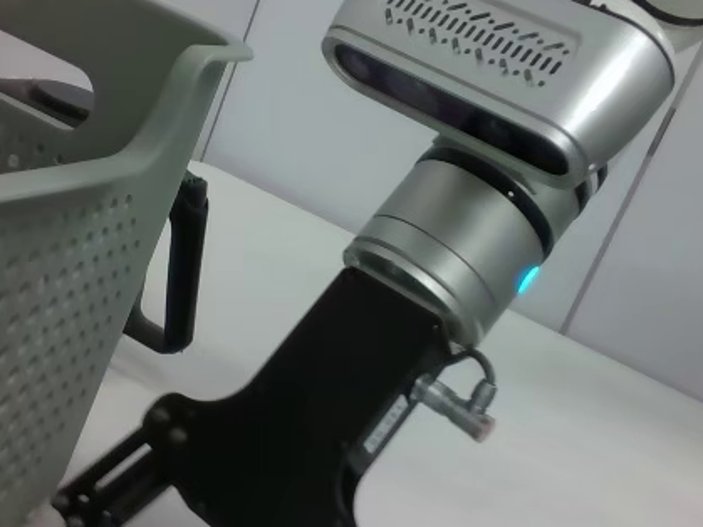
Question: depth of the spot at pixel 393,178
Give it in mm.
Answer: 943 mm

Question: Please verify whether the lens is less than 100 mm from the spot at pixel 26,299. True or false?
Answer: false

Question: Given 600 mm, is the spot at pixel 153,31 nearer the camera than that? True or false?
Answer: true

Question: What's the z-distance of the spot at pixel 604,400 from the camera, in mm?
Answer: 784 mm

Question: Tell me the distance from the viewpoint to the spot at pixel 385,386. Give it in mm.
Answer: 317 mm

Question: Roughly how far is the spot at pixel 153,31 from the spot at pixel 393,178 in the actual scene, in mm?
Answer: 560 mm

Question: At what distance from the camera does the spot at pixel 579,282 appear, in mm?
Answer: 902 mm

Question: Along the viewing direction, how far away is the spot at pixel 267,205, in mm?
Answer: 915 mm

